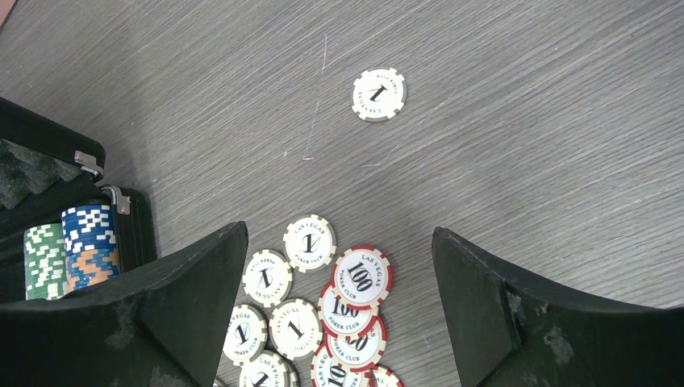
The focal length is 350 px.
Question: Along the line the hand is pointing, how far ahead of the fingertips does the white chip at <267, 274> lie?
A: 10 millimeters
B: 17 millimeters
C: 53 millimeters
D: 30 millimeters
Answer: D

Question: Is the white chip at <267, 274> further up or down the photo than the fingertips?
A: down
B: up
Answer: A

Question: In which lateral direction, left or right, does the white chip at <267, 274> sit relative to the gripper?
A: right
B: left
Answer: B

